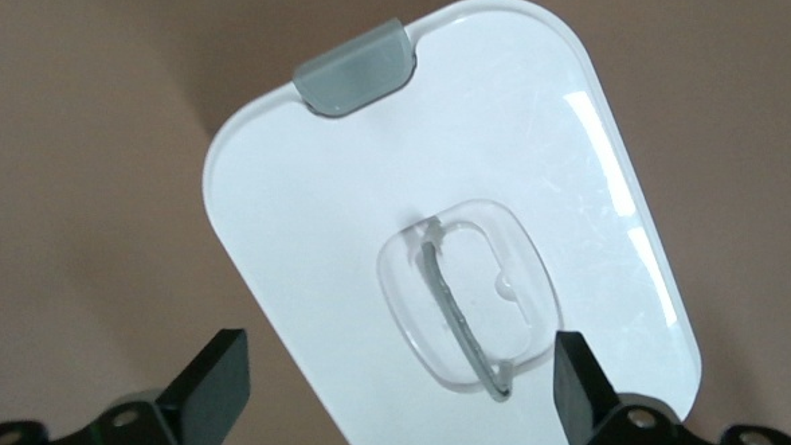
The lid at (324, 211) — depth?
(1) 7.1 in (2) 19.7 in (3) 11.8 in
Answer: (3)
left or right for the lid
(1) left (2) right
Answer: (1)
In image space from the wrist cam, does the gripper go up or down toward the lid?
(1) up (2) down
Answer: (1)
